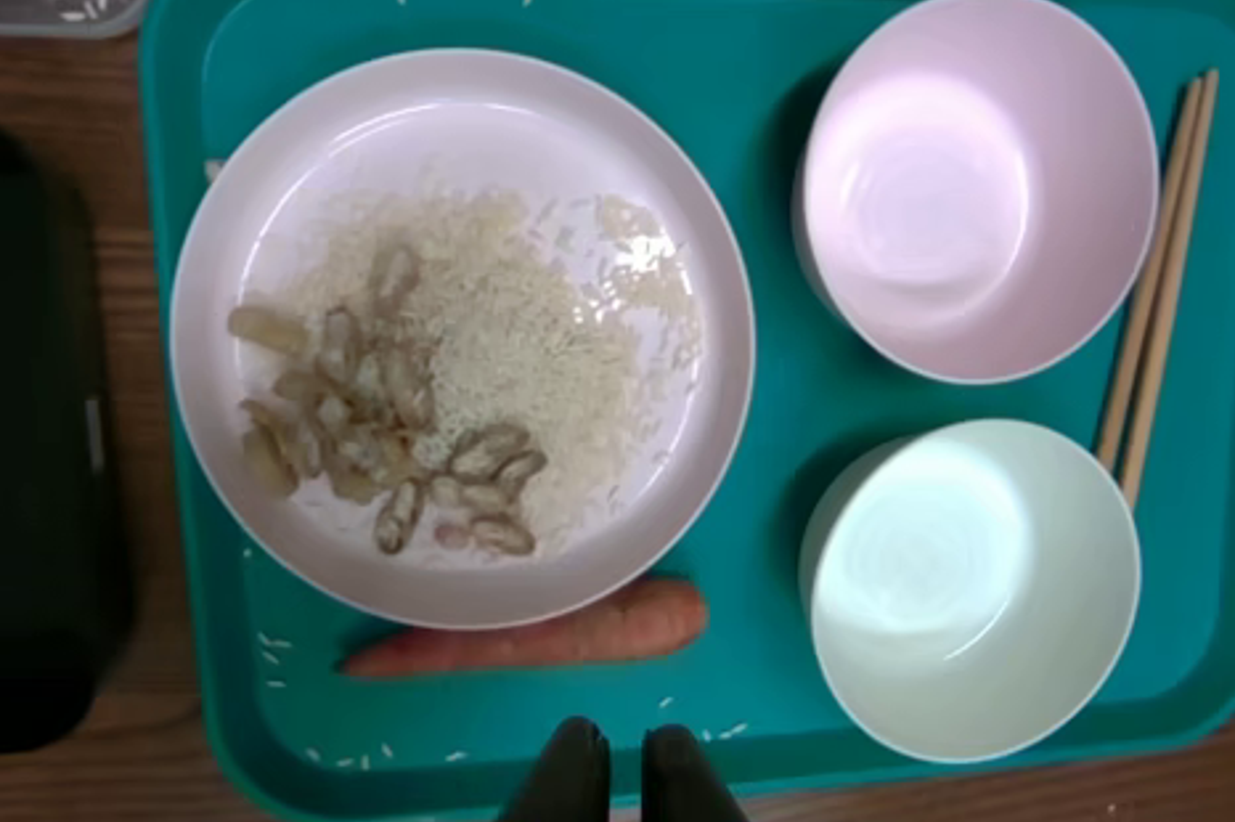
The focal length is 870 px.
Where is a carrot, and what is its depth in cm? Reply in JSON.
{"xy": [640, 624], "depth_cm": 29.5}
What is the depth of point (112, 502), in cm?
28.6
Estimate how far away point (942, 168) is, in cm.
30.8
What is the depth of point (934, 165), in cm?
30.8
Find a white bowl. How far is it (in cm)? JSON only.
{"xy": [971, 544], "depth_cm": 33.5}
